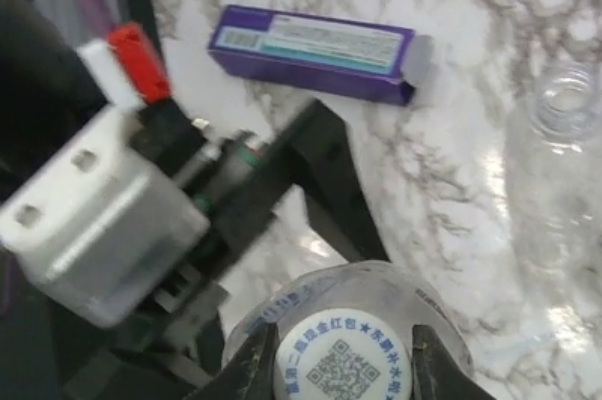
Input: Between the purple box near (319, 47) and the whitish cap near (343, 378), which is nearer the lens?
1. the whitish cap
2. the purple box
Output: 1. the whitish cap
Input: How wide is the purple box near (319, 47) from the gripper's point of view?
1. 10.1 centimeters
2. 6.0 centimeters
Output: 2. 6.0 centimeters
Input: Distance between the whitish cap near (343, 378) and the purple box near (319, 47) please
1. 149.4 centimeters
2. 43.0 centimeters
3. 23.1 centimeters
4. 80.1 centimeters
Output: 2. 43.0 centimeters
